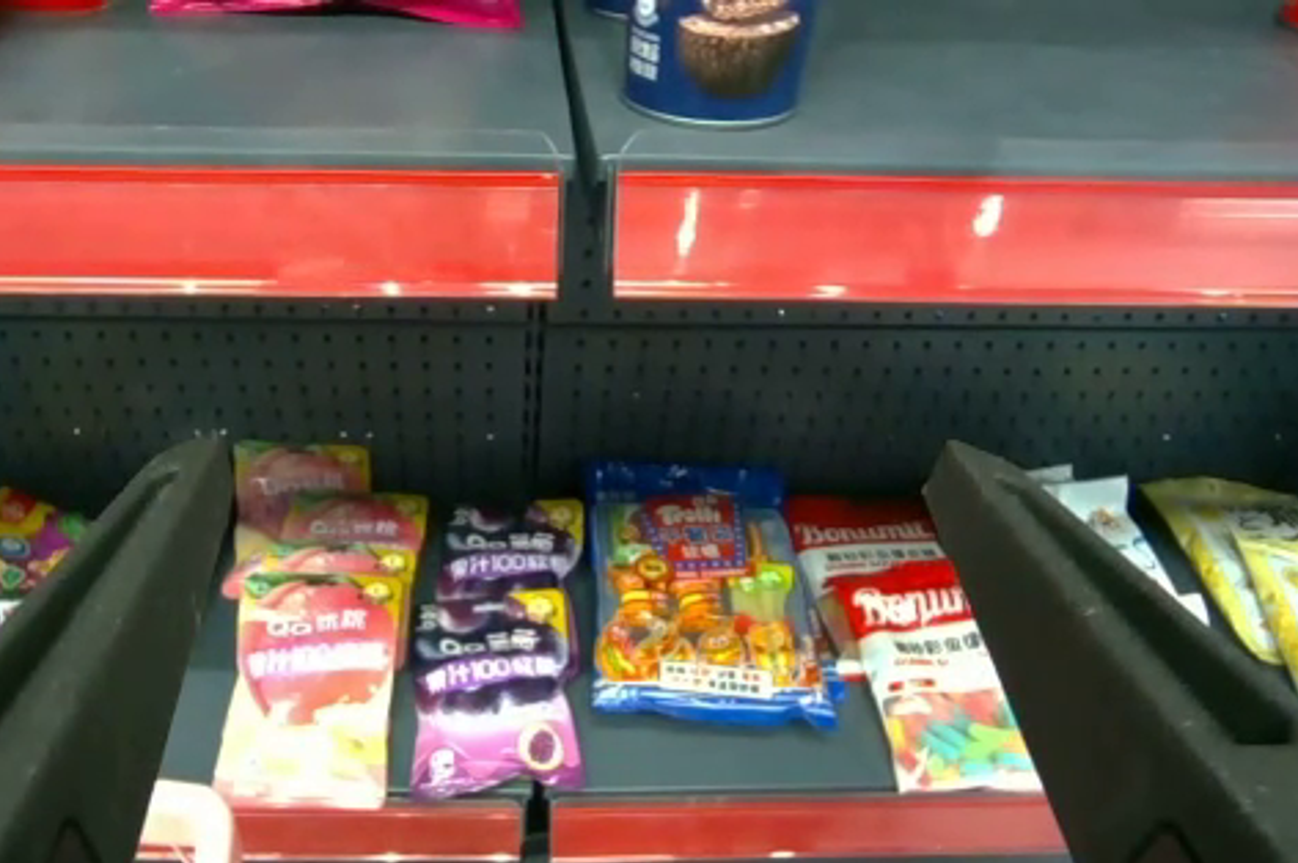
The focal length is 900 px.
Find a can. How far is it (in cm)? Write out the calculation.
Position in the image: (719, 50)
Edges: (625, 63), (804, 63)
Span in the image = 804 - 625 = 179 px
Physical span: about 6.2 cm
Distance from the camera = focal length * physical span / span in the image = 900 * 6.2 / 179 = 31.2 cm
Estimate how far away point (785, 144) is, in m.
0.294
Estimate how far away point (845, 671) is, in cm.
63.5
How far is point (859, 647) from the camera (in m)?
0.634
